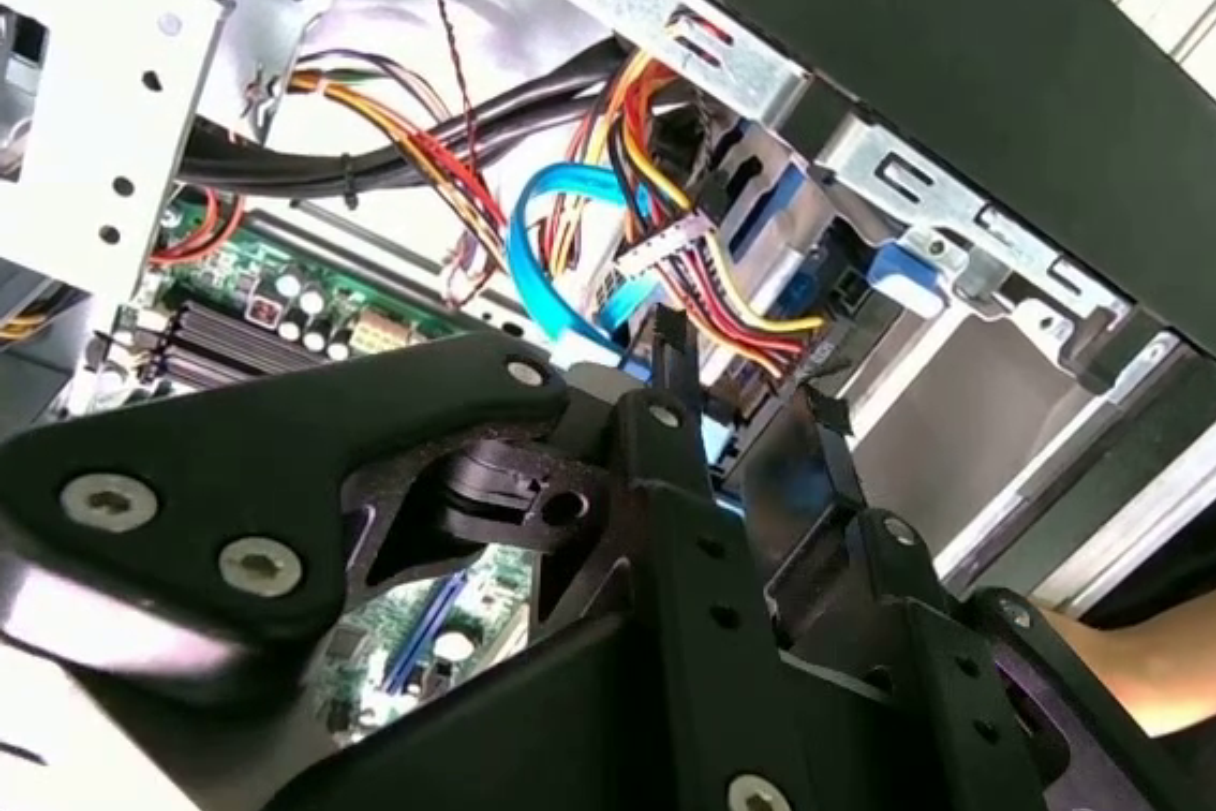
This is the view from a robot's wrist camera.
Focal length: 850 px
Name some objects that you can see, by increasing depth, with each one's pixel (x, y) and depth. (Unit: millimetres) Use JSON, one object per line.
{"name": "black cable bundle", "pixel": [213, 159], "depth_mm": 218}
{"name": "multicolored power cable", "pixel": [470, 200], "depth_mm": 242}
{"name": "green motherboard", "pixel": [318, 305], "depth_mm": 314}
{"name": "black heat sink", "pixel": [202, 348], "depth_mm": 321}

